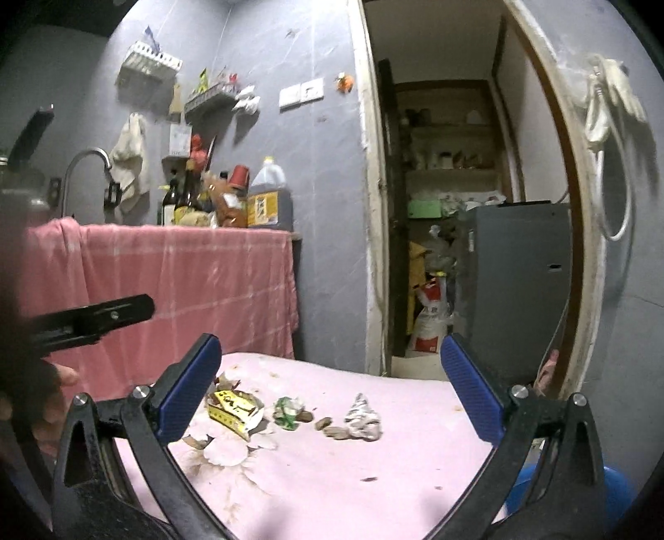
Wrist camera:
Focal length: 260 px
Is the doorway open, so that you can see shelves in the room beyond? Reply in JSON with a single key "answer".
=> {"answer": "yes"}
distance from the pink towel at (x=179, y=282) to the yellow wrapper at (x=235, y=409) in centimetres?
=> 24.1
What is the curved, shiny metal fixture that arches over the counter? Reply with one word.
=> Faucet
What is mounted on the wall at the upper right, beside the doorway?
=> A white corded telephone handset
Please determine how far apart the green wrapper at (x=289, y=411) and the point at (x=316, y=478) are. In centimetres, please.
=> 9.9
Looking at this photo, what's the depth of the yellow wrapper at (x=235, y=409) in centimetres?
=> 24.0
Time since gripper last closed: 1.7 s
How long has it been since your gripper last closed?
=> It has been 1.7 s since my gripper last closed.
